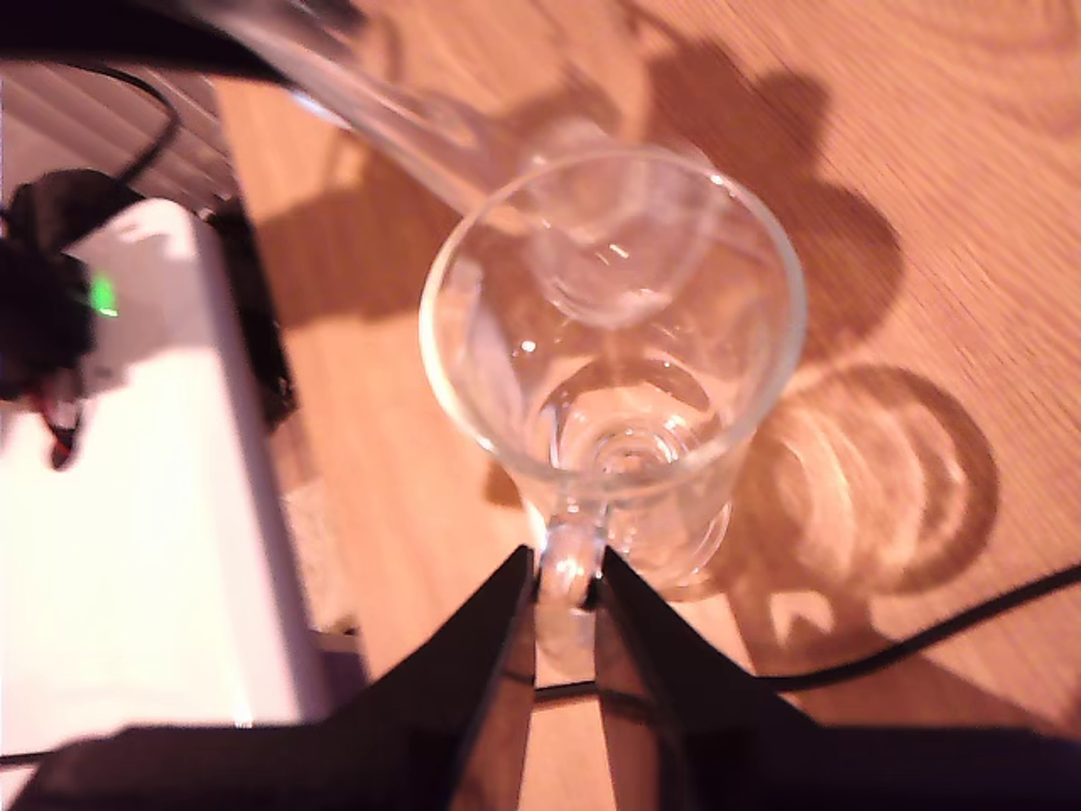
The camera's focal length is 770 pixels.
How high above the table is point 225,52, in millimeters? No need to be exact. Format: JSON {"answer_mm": 142}
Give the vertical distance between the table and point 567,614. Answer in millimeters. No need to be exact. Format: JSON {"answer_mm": 124}
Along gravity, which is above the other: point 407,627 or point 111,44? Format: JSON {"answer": "point 111,44"}
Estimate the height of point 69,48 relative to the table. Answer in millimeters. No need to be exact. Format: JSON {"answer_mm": 156}
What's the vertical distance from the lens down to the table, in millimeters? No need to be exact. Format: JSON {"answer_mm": 239}
